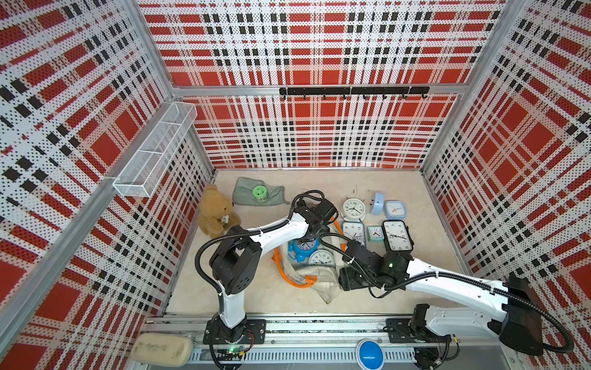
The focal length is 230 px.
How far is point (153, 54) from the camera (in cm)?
79.2
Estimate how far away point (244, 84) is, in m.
0.91
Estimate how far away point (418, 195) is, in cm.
112.6
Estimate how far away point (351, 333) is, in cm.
76.0
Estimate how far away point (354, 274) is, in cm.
68.1
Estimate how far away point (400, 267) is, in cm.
53.0
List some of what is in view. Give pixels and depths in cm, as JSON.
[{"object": "black hook rail", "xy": [405, 91], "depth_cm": 90.5}]
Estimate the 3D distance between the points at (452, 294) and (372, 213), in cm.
56.6
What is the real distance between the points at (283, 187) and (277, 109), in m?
0.37
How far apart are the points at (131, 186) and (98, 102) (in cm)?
23.7
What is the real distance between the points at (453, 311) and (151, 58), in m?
1.23
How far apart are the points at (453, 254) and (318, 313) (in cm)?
60.7
